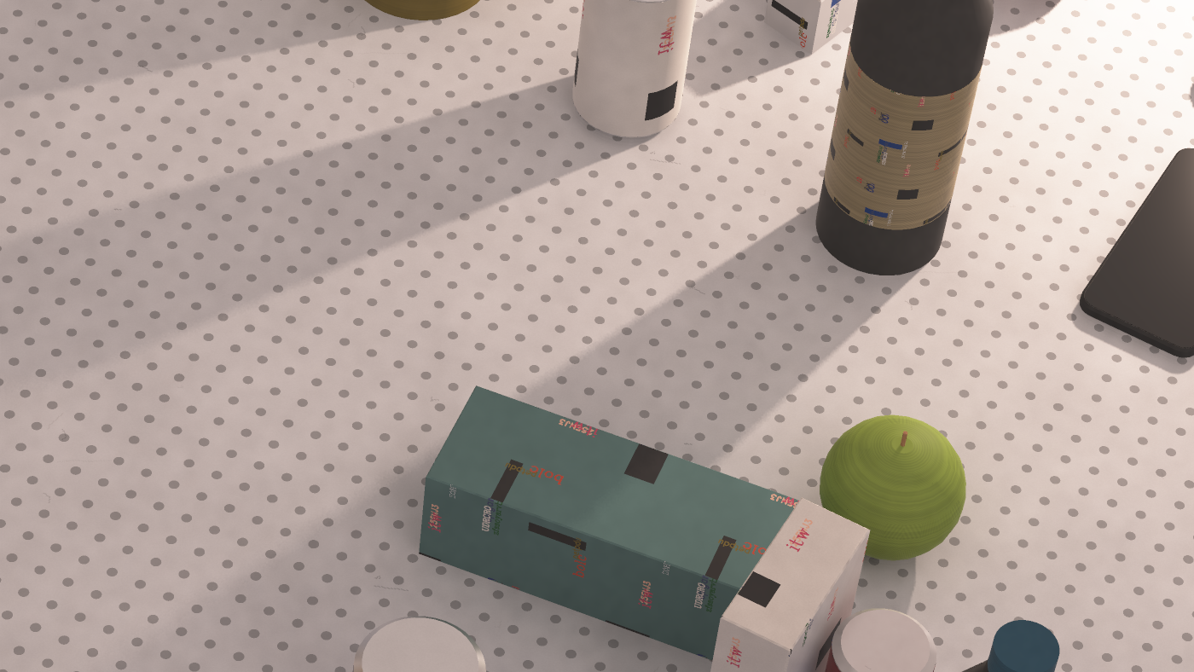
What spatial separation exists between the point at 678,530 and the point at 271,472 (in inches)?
9.52

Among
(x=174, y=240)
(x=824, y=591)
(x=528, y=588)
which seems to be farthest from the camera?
(x=174, y=240)

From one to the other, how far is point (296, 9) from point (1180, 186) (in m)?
0.549

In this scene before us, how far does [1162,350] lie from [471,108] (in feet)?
1.437

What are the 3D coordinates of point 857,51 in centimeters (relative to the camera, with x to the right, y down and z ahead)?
(14.6, -16.0, 224.3)

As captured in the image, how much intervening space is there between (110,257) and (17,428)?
138mm

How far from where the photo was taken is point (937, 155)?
7.472 ft

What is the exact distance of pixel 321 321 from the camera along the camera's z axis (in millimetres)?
2285

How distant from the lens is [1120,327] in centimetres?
233.3

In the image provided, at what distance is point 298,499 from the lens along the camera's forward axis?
2.199 meters

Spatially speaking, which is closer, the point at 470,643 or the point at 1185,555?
the point at 470,643

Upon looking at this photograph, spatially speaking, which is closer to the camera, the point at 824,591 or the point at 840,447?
the point at 824,591

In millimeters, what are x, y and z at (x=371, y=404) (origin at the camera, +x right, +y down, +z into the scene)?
(-127, 39, 2248)

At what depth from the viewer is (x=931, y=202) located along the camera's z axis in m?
2.310

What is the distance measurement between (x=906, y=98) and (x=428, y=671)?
47.1 centimetres

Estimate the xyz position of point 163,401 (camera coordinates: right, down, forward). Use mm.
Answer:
(-243, 37, 2236)

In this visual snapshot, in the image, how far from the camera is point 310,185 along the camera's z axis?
2.354m

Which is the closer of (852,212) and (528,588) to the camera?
(528,588)

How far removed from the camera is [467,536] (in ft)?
7.066

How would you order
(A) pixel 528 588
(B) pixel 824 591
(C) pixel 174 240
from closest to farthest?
(B) pixel 824 591 → (A) pixel 528 588 → (C) pixel 174 240

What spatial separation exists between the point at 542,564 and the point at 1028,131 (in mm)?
481

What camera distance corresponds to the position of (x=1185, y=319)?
233.5 centimetres

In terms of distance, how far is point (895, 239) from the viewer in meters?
2.324
